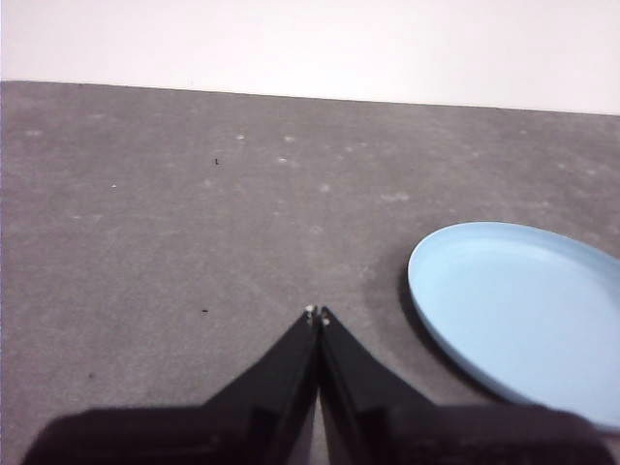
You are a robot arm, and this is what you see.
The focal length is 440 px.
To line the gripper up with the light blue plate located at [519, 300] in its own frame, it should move 15.8 cm to the right and 10.1 cm down.
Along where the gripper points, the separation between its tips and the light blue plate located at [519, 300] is 20.3 cm.
